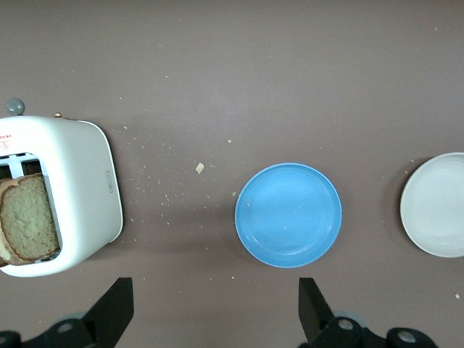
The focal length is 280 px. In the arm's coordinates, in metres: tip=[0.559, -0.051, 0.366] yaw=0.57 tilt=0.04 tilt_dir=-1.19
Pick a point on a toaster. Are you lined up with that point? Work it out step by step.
Toaster: pixel (69, 150)
Going straight down, the gripper lands at: (230, 184)
Gap right in the image ≈ -0.221 m
Gap up in the image ≈ 0.074 m
Image right, in the arm's axes = (cos(yaw), sin(yaw)) = (cos(0.57), sin(0.57)) = (0.842, 0.540)
Image up, in the arm's axes = (-sin(yaw), cos(yaw)) = (-0.540, 0.842)
Move = gap right * image right + gap up * image up = -0.221 * (0.842, 0.540) + 0.074 * (-0.540, 0.842) = (-0.226, -0.057) m
Goal = tip + move = (0.559, -0.051) + (-0.226, -0.057) = (0.333, -0.108) m
Length of the move = sqrt((-0.226)^2 + (-0.057)^2) = 0.233 m
Lined up (within 0.02 m)? 0.233 >= 0.02, so no
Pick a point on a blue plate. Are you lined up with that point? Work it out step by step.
Blue plate: pixel (288, 206)
Going straight down, the gripper lands at: (230, 184)
Gap right in the image ≈ 0.110 m
Gap up in the image ≈ -0.045 m
Image right, in the arm's axes = (cos(yaw), sin(yaw)) = (cos(0.57), sin(0.57)) = (0.842, 0.540)
Image up, in the arm's axes = (-sin(yaw), cos(yaw)) = (-0.540, 0.842)
Move = gap right * image right + gap up * image up = 0.110 * (0.842, 0.540) + (-0.045) * (-0.540, 0.842) = (0.117, 0.022) m
Goal = tip + move = (0.559, -0.051) + (0.117, 0.022) = (0.676, -0.029) m
Length of the move = sqrt(0.117^2 + 0.022^2) = 0.119 m
Lined up (within 0.02 m)? 0.119 >= 0.02, so no
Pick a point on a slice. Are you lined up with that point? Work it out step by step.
Slice: pixel (27, 231)
Going straight down, the gripper lands at: (230, 184)
Gap right in the image ≈ -0.267 m
Gap up in the image ≈ -0.031 m
Image right, in the arm's axes = (cos(yaw), sin(yaw)) = (cos(0.57), sin(0.57)) = (0.842, 0.540)
Image up, in the arm's axes = (-sin(yaw), cos(yaw)) = (-0.540, 0.842)
Move = gap right * image right + gap up * image up = -0.267 * (0.842, 0.540) + (-0.031) * (-0.540, 0.842) = (-0.208, -0.170) m
Goal = tip + move = (0.559, -0.051) + (-0.208, -0.170) = (0.351, -0.221) m
Length of the move = sqrt((-0.208)^2 + (-0.170)^2) = 0.269 m
Lined up (within 0.02 m)? 0.269 >= 0.02, so no
